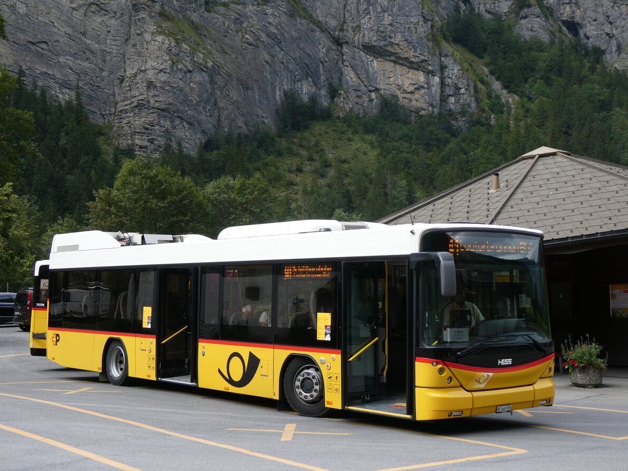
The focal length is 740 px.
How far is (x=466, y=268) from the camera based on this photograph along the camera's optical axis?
29.8 feet

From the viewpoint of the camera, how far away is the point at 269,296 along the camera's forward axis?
35.8ft

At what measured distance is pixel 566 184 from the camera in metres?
18.7

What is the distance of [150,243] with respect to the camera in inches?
572

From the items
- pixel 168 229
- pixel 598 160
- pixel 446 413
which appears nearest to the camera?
pixel 446 413

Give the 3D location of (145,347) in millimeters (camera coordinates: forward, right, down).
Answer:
(13244, -3010, 1989)

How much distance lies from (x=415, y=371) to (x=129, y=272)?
694 centimetres

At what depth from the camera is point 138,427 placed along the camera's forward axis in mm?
9448

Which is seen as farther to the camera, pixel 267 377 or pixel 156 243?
pixel 156 243

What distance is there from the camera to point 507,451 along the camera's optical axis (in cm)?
804

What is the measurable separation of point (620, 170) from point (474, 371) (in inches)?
491

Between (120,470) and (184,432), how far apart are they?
89.6 inches

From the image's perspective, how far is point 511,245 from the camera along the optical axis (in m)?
9.58

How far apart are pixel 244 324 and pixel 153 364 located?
2573 millimetres

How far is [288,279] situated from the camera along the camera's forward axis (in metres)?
10.7

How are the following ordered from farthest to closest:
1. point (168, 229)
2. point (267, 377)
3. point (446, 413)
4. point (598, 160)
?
point (168, 229) > point (598, 160) > point (267, 377) > point (446, 413)

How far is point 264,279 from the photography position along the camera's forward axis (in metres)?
11.1

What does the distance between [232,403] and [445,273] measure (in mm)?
5198

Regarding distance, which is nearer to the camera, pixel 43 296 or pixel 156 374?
pixel 156 374

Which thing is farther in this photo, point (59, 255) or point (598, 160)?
point (598, 160)

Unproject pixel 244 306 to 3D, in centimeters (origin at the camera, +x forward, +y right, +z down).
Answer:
(1136, -107, 109)

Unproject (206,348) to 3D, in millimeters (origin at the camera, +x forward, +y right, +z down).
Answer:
(12020, -1736, 1831)

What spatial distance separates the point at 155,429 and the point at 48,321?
25.5ft
